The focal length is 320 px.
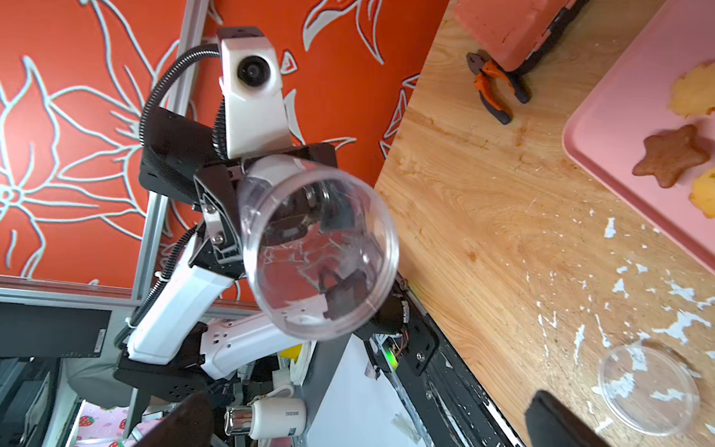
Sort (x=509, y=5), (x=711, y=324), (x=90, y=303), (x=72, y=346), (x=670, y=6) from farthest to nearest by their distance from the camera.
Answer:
(x=72, y=346) → (x=90, y=303) → (x=509, y=5) → (x=670, y=6) → (x=711, y=324)

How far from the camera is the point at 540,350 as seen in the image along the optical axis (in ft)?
1.15

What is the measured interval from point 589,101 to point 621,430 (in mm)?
307

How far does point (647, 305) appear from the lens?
0.28 m

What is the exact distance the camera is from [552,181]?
378mm

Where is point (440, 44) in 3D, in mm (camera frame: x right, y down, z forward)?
(166, -331, 636)

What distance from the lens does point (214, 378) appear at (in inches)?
19.16

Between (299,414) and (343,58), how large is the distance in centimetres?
77.9

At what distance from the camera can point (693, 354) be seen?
24.5 cm

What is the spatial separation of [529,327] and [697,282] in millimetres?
154

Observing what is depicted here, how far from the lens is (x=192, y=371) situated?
1.579 ft

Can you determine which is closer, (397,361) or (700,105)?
(700,105)

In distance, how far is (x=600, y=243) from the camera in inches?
12.58

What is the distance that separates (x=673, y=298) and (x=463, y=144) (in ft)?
1.09

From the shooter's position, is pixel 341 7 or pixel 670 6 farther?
pixel 341 7

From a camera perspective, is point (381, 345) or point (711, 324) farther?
point (381, 345)

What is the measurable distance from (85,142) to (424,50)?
2.235 ft

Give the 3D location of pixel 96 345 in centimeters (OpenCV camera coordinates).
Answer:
(-61.5, 26.9, 79.0)

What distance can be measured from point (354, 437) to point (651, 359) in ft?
1.72

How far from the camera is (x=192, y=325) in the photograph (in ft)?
1.46

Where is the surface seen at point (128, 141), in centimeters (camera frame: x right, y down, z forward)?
(-41.7, -14.0, 60.9)

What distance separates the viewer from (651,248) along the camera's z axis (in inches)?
11.13

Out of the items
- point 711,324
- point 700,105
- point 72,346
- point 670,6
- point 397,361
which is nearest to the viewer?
point 711,324
